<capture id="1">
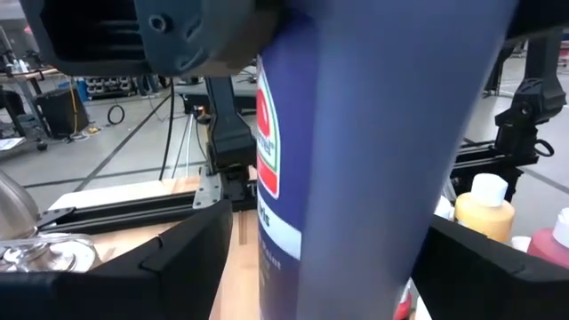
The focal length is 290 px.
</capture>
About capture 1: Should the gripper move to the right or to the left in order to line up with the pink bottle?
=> Right.
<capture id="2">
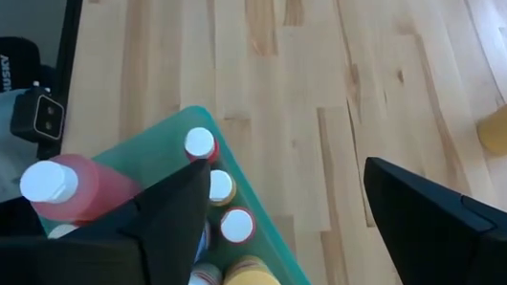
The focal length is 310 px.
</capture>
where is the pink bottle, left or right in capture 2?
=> Left.
